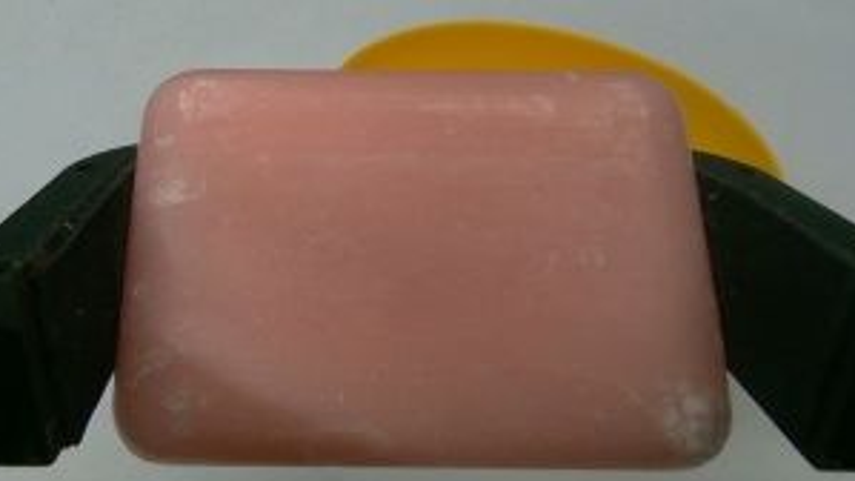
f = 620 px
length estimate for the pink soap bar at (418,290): 74 mm
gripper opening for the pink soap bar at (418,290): 49 mm
